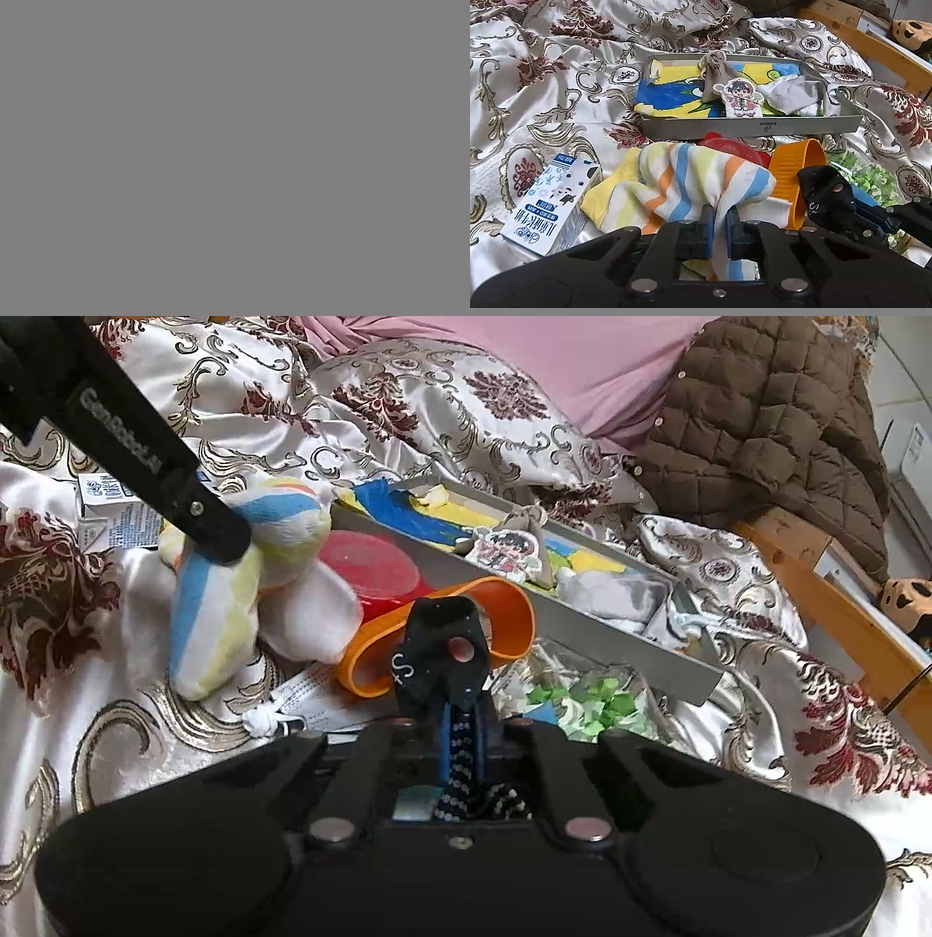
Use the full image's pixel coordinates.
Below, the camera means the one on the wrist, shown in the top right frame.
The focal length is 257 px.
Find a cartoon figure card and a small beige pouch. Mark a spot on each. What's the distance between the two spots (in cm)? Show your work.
Cartoon figure card: at (741, 99), depth ≈ 39.1 cm
Small beige pouch: at (715, 73), depth ≈ 46.1 cm
Gap in the image plane ≈ 7.8 cm
Depth gap = 46.1 - 39.1 = 7.0 cm
Straight-line distance = sqrt(gap in the image plane^2 + depth gap^2) = sqrt(7.8^2 + 7.0^2) = 10.5 cm
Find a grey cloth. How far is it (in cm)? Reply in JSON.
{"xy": [799, 94], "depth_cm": 42.1}
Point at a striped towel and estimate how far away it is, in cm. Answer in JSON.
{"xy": [689, 181], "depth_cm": 16.1}
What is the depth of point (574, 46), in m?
0.45
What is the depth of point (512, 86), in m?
0.27
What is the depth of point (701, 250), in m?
0.10
